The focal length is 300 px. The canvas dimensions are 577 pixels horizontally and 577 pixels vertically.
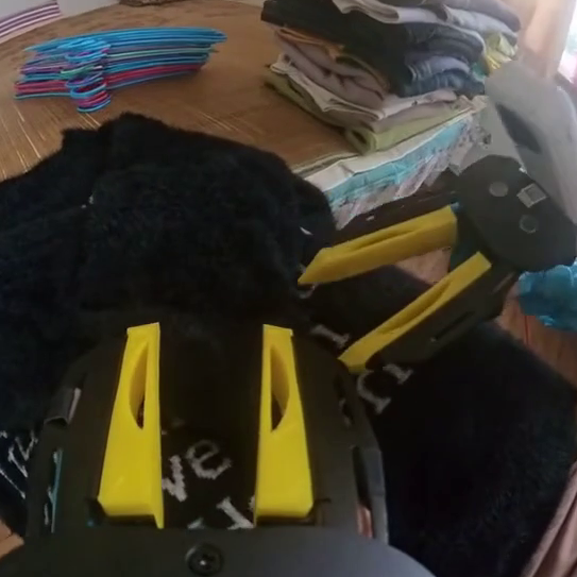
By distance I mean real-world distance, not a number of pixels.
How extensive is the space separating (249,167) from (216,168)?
0.042 metres

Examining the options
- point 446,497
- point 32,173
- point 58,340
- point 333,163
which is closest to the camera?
point 446,497

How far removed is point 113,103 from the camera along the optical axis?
1.609 ft

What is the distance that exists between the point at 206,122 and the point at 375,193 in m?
0.356

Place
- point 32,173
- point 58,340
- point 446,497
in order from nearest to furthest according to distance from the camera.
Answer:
point 446,497, point 58,340, point 32,173

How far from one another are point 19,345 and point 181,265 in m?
0.175

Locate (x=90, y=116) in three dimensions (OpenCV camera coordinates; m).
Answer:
(-0.362, -0.357, 0.453)

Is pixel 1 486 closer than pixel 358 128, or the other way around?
pixel 1 486

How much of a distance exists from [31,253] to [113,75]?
0.520 meters

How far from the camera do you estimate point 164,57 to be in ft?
1.686

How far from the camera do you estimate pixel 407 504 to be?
0.168 m

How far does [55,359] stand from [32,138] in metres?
0.486

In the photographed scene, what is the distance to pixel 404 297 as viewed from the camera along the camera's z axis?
280mm

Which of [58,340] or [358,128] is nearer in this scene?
[58,340]

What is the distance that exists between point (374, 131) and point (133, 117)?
421mm

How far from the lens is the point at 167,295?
25.2 cm

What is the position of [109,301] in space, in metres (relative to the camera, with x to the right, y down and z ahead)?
(-0.152, 0.008, 0.227)

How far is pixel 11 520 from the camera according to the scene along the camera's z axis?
156mm

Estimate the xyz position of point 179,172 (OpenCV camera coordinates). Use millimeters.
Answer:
(-121, -138, 321)

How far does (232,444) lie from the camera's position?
7.86 inches

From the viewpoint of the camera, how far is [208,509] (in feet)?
0.540

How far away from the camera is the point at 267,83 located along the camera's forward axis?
0.644m

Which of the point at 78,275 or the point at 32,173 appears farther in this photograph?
the point at 32,173
